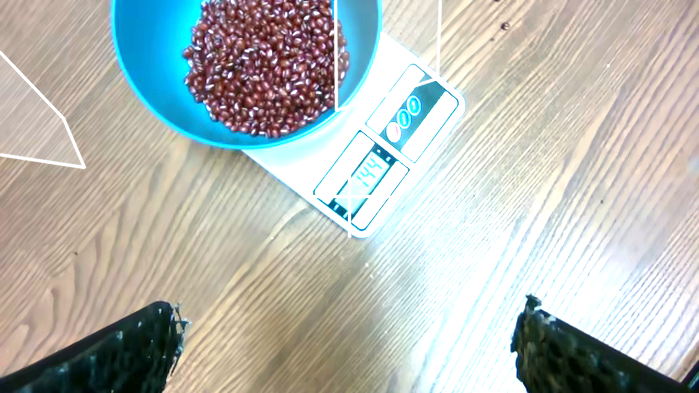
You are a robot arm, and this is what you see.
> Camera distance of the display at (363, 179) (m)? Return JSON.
{"estimate_m": 0.300}
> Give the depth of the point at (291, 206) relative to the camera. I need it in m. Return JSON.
{"estimate_m": 0.316}
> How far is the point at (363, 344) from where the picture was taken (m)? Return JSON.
{"estimate_m": 0.312}
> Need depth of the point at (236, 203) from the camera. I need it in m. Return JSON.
{"estimate_m": 0.316}
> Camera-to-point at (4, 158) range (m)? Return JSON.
{"estimate_m": 0.316}
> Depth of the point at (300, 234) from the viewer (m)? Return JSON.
{"estimate_m": 0.315}
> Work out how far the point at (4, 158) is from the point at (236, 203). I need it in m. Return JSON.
{"estimate_m": 0.213}
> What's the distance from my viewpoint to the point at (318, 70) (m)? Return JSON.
{"estimate_m": 0.268}
